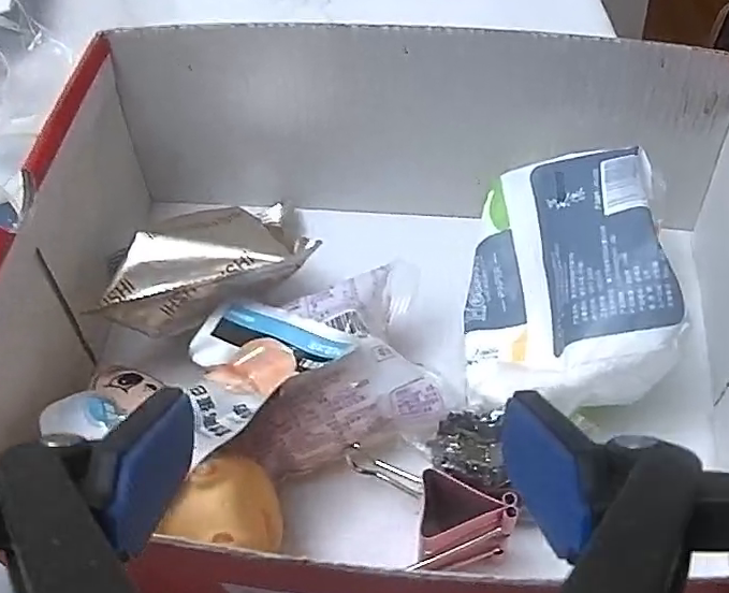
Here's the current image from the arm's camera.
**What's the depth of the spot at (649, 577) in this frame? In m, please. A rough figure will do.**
0.07 m from the camera.

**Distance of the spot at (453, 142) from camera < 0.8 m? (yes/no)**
yes

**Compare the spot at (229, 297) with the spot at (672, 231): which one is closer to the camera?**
The spot at (229, 297), it seems.

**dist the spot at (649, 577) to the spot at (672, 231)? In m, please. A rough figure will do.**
I get 0.33 m.

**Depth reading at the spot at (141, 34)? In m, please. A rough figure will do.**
About 0.32 m from the camera.

